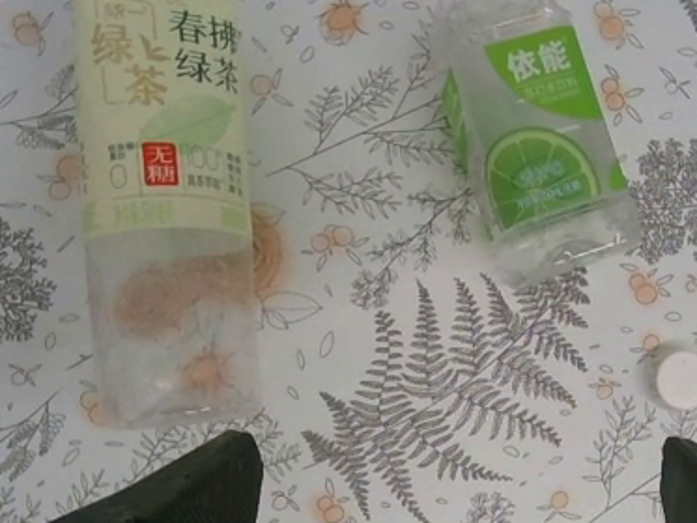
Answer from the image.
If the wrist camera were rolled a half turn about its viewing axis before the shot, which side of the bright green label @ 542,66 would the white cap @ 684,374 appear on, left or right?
left
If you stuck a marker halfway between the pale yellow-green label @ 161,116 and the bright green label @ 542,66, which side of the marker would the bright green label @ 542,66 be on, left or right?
right
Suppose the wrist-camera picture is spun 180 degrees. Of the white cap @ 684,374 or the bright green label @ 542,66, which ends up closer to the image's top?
the white cap
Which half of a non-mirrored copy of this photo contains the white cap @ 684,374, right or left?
right
